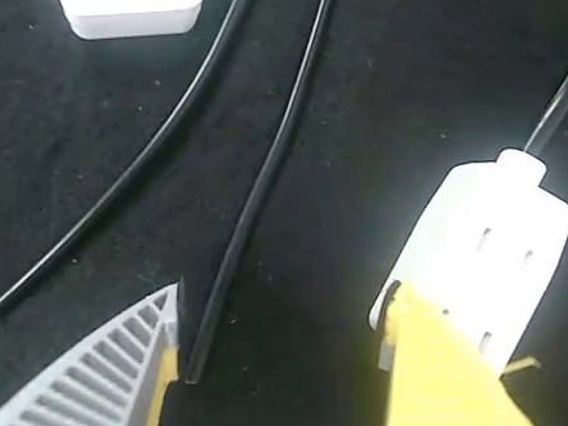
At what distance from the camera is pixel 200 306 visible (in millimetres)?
148

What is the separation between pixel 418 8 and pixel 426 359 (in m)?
0.101

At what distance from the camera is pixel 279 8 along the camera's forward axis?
0.154 metres

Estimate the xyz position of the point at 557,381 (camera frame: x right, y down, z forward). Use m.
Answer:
(0.075, 0.047, 0.169)

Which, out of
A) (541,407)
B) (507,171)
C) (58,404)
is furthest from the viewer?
(541,407)

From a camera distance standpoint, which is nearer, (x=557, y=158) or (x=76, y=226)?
(x=76, y=226)

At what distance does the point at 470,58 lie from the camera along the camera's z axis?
0.164m

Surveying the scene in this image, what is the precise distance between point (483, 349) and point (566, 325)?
0.046m

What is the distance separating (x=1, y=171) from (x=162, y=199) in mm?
39

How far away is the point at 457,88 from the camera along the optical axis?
0.163 meters

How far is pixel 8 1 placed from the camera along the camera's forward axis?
0.140m

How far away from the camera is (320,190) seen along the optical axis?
0.507 ft

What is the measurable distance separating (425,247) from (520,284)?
2.2 centimetres

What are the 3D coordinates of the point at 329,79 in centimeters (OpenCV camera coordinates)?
(1.2, -3.5, 15.6)

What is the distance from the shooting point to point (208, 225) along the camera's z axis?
0.488 feet

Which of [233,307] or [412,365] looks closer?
[412,365]

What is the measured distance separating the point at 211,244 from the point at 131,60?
50mm

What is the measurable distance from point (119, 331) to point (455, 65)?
0.113m

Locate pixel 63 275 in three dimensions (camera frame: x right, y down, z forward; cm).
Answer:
(-5.4, 1.5, 14.0)

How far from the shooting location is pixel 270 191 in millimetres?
152

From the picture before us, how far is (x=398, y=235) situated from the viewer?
0.519ft

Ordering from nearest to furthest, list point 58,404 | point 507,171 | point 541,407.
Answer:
point 58,404, point 507,171, point 541,407
